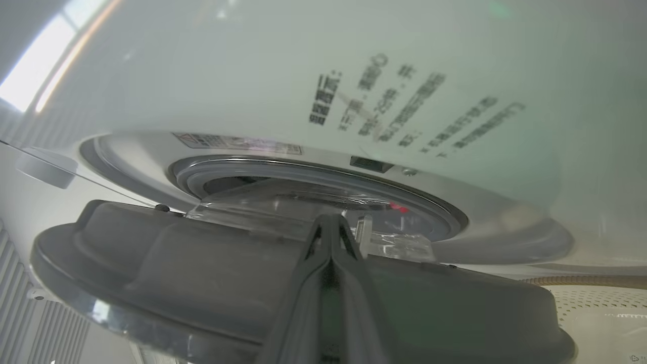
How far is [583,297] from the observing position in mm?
307
